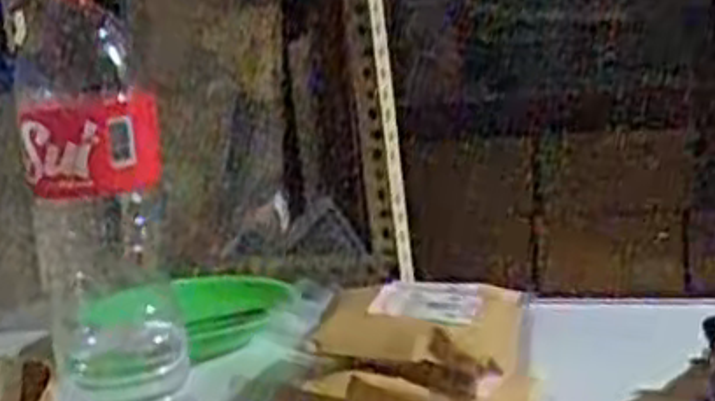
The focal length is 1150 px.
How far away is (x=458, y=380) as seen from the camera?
27.23 inches

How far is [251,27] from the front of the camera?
1.35m

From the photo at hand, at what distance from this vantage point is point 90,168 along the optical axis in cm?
68.1

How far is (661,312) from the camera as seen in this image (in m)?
0.96

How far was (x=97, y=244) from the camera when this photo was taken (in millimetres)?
725

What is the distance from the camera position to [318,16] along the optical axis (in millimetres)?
1286

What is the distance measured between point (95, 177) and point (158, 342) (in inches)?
4.84

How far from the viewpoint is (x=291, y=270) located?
46.58 inches

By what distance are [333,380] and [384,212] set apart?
43.1 centimetres

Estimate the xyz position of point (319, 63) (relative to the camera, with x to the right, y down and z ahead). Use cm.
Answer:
(-4.7, -16.6, 140.7)

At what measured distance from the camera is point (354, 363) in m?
0.70

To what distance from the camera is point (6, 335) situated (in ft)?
3.31

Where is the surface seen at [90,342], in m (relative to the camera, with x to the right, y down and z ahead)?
(-0.173, 0.092, 0.727)

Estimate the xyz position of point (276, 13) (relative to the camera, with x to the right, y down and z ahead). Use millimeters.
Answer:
(-94, -214, 1317)

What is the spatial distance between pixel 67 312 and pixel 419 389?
22.8cm

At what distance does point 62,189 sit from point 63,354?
0.11 meters

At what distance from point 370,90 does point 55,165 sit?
1.432 feet
